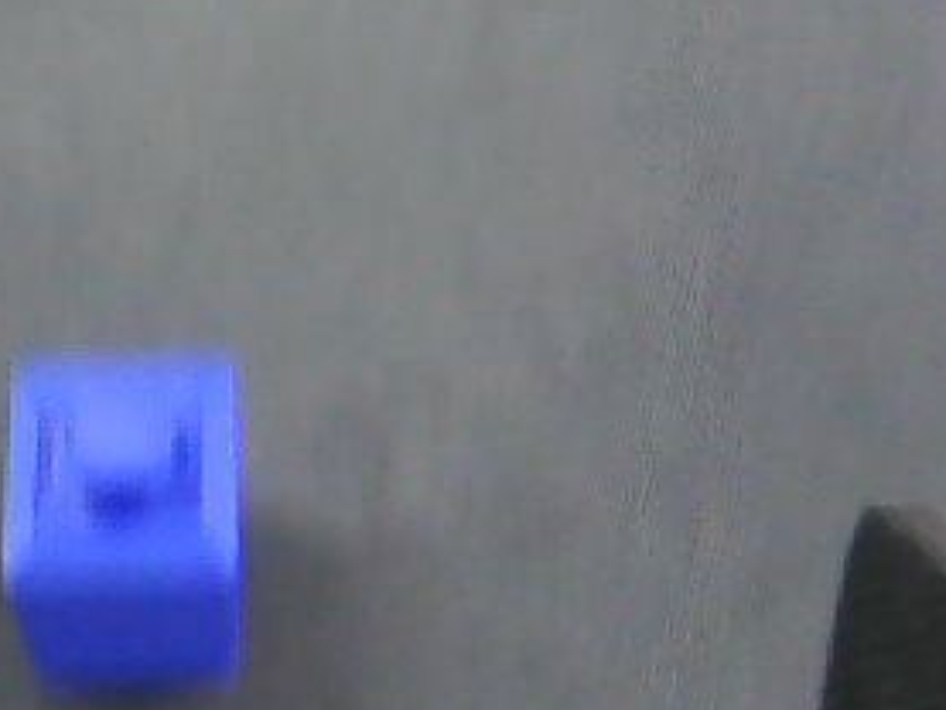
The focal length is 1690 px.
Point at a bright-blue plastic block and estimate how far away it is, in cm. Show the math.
Pixel: (121, 479)
Edges: (5, 522), (240, 522)
Size in pixels = 240 - 5 = 235 px
Actual size ≈ 4.6 cm
Distance from the camera = focal length · actual size / size in pixels = 1690 · 4.6 / 235 = 33.1 cm
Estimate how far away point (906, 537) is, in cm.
10.7
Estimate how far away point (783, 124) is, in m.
0.482
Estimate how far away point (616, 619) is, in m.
0.400
